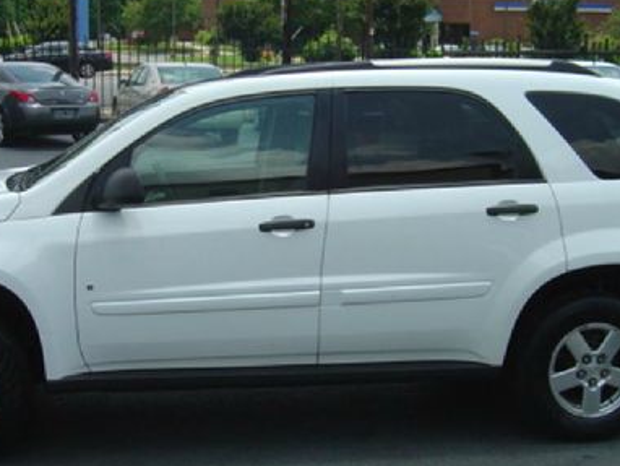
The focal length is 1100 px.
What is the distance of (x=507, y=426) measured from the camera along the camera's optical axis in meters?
5.61

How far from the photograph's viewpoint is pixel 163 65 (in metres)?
21.6

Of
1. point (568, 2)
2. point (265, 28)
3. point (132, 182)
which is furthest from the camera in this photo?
point (265, 28)

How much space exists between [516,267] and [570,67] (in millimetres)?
1316

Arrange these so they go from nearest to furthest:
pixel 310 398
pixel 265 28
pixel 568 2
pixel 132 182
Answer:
pixel 132 182
pixel 310 398
pixel 568 2
pixel 265 28

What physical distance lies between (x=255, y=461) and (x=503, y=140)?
1881mm

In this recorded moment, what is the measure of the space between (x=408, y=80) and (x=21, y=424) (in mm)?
2383

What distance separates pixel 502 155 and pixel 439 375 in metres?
1.07

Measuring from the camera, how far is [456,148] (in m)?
5.16

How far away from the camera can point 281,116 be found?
506 centimetres

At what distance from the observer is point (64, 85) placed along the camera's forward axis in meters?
21.4

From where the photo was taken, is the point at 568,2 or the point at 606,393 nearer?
the point at 606,393

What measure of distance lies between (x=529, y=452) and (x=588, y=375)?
45cm

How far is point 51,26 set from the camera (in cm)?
6572

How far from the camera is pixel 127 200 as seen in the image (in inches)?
185

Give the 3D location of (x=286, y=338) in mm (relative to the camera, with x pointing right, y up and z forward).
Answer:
(-106, -468, 4923)

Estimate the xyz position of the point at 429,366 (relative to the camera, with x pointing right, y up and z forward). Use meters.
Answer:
(0.54, -0.61, 5.08)

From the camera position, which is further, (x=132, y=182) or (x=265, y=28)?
(x=265, y=28)

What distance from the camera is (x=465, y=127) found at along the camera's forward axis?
5.19 m

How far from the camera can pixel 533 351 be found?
17.0 ft

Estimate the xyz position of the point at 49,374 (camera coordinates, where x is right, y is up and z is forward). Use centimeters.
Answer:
(-115, -62, 484)

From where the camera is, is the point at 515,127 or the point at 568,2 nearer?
the point at 515,127

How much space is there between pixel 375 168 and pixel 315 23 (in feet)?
228
